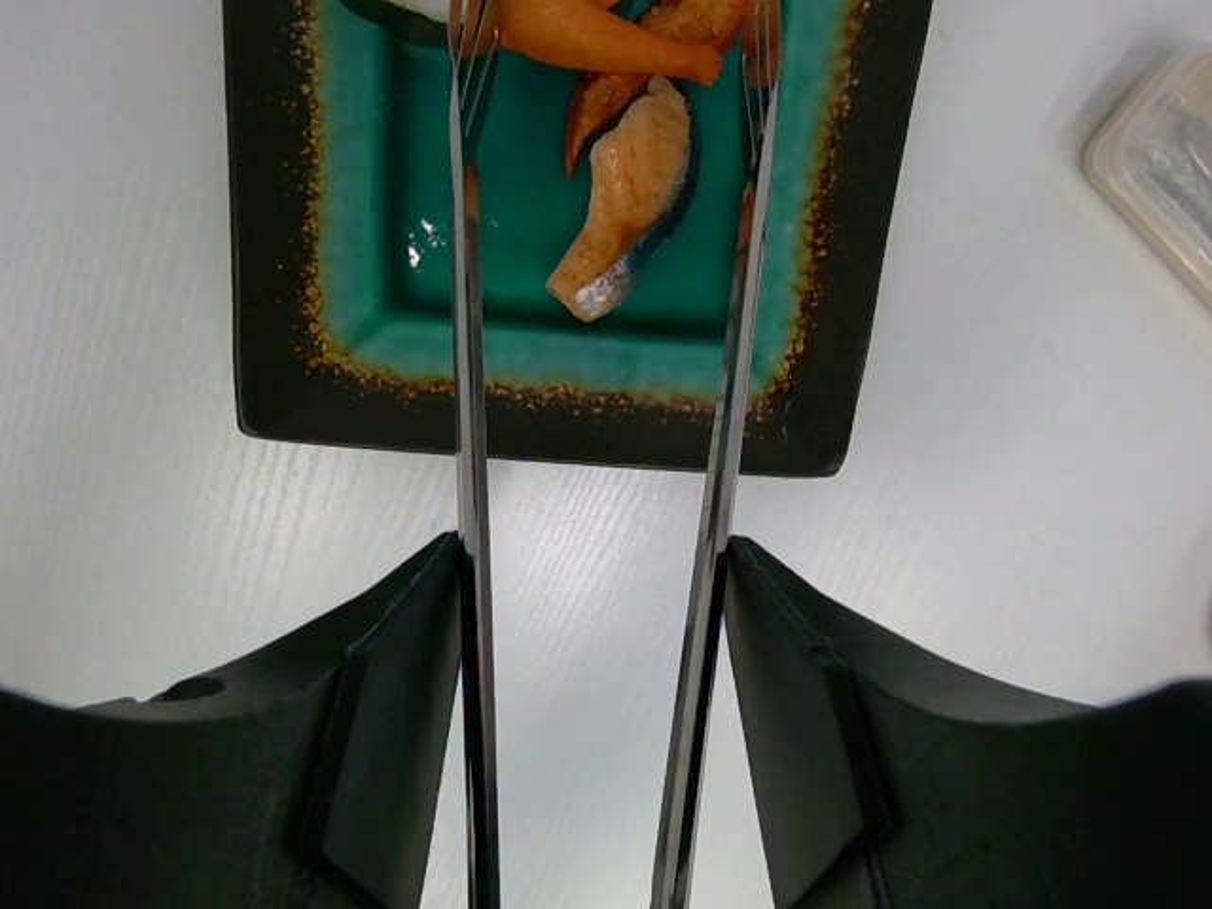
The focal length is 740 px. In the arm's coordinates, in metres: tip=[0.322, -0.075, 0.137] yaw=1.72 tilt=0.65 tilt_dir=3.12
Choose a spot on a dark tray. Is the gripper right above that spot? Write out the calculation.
Dark tray: pixel (275, 228)
Where the gripper would land: (564, 447)
Offset right in the picture ≈ -0.090 m
Offset up in the picture ≈ 0.070 m
Picture right, in the arm's axes = (cos(yaw), sin(yaw)) = (cos(1.72), sin(1.72)) = (-0.149, 0.989)
Picture up, in the arm's axes = (-sin(yaw), cos(yaw)) = (-0.989, -0.149)
Move = offset right * picture right + offset up * picture up = -0.090 * (-0.149, 0.989) + 0.070 * (-0.989, -0.149) = (-0.056, -0.099) m
Goal = tip + move = (0.322, -0.075) + (-0.056, -0.099) = (0.266, -0.174) m
Length of the move = sqrt((-0.056)^2 + (-0.099)^2) = 0.114 m
Lined up (within 0.02 m)? 0.114 >= 0.02, so no
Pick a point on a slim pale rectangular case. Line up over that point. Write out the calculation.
Slim pale rectangular case: pixel (1159, 161)
Where the gripper would land: (564, 447)
Offset right in the picture ≈ 0.209 m
Offset up in the picture ≈ 0.100 m
Picture right, in the arm's axes = (cos(yaw), sin(yaw)) = (cos(1.72), sin(1.72)) = (-0.149, 0.989)
Picture up, in the arm's axes = (-sin(yaw), cos(yaw)) = (-0.989, -0.149)
Move = offset right * picture right + offset up * picture up = 0.209 * (-0.149, 0.989) + 0.100 * (-0.989, -0.149) = (-0.130, 0.192) m
Goal = tip + move = (0.322, -0.075) + (-0.130, 0.192) = (0.192, 0.117) m
Length of the move = sqrt((-0.130)^2 + 0.192^2) = 0.232 m
Lined up before moving (within 0.02 m)? 0.232 >= 0.02, so no
